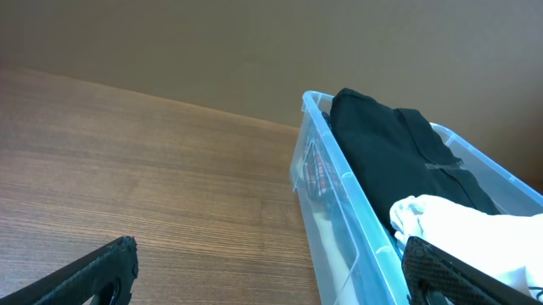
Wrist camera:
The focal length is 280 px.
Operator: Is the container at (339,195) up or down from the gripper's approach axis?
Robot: down
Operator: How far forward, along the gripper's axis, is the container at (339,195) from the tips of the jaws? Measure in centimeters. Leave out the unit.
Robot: 13.6
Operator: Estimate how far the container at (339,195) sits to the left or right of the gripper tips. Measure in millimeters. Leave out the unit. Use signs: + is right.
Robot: +61
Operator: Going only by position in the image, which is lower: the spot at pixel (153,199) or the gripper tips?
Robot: the gripper tips
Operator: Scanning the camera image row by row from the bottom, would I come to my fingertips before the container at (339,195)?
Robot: yes
